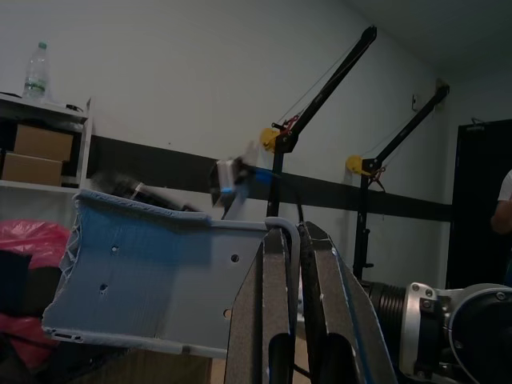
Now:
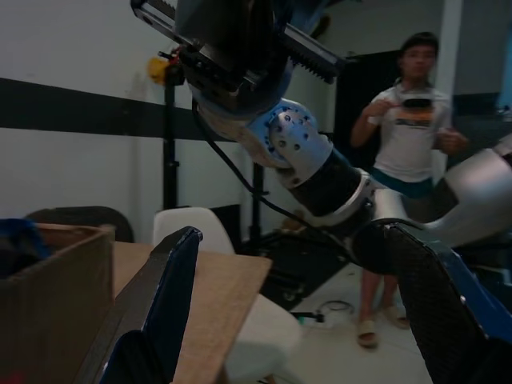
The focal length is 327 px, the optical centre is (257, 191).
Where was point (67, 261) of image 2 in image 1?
hidden
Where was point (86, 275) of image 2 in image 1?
hidden
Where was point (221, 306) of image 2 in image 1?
out of view
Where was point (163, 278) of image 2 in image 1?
on the gripper
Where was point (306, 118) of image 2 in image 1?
moved
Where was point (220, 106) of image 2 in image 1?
moved
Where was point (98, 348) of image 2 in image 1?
on the gripper
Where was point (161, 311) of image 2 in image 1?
on the gripper
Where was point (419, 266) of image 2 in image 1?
on the gripper
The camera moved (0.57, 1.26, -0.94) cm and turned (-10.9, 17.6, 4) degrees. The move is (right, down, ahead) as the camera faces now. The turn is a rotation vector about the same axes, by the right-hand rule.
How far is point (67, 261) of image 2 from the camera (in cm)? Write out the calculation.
In image 1: hidden, so can't triangulate
Depth: about 23.0 cm
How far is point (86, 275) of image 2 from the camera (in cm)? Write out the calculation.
In image 1: hidden, so can't triangulate
Depth: about 25.4 cm
